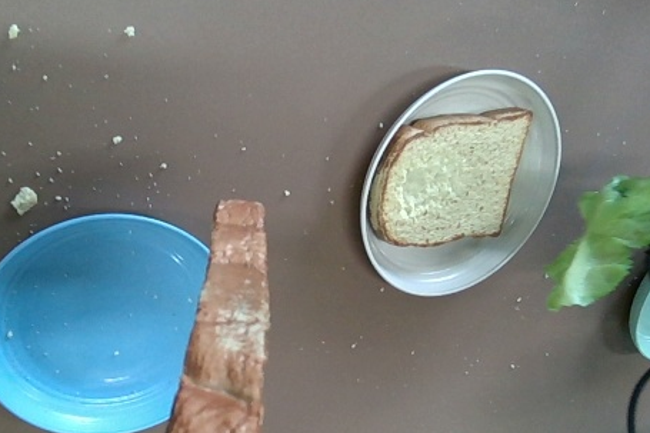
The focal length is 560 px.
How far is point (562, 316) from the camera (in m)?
0.627
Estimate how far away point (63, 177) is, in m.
0.374
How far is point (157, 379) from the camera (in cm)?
47.1
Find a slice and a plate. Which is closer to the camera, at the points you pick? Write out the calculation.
Slice: pixel (440, 190), depth ≈ 45.6 cm
Plate: pixel (427, 272), depth ≈ 50.9 cm
Compare the depths: 45.6 < 50.9
Answer: slice
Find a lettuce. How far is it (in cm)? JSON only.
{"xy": [632, 212], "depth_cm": 46.2}
